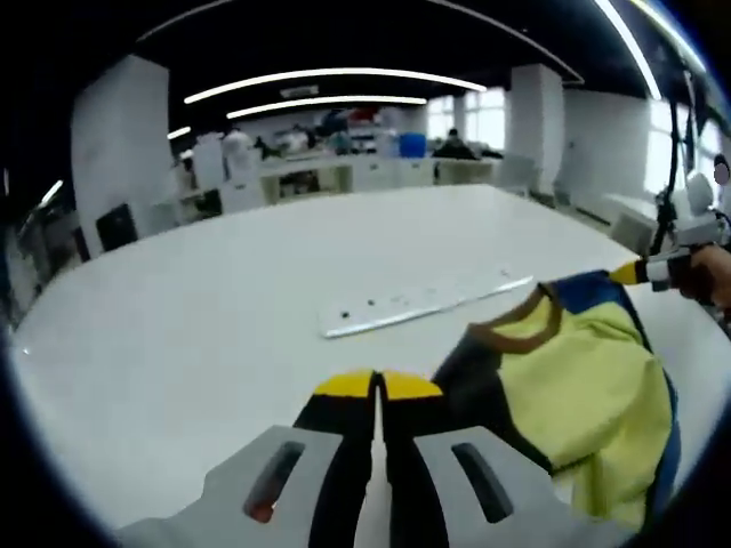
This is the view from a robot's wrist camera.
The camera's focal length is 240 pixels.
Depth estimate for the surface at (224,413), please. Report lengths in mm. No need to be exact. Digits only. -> 144
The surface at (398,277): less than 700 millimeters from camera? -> yes
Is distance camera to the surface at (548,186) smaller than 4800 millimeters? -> yes
